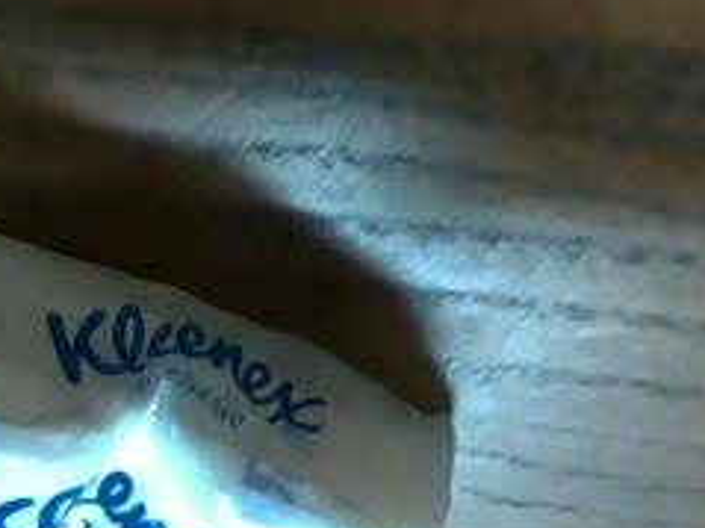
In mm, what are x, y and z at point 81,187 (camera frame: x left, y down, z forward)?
(23, -6, 85)

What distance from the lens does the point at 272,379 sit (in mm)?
86

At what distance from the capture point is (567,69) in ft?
0.251

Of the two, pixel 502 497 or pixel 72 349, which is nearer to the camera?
pixel 72 349

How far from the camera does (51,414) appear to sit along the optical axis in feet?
0.258

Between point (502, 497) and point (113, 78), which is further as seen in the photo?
point (502, 497)

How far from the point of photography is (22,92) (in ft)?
0.266

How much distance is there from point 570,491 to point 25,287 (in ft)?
0.192

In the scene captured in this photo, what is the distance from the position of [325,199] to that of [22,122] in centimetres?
2.6

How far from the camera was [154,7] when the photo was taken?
0.251ft

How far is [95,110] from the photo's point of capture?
8.1cm

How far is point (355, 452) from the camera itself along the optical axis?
0.280 feet

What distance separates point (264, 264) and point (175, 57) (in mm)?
20

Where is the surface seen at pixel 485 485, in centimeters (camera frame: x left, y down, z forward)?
(-1.4, 2.4, 10.1)

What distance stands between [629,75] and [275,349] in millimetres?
39

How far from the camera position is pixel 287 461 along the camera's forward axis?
0.266 ft

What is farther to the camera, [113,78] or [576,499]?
[576,499]

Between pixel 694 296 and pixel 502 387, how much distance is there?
21mm

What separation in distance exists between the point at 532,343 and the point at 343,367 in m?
0.018

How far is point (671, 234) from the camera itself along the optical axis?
84 millimetres

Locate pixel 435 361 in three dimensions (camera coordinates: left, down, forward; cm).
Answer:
(-0.8, 1.0, 9.3)
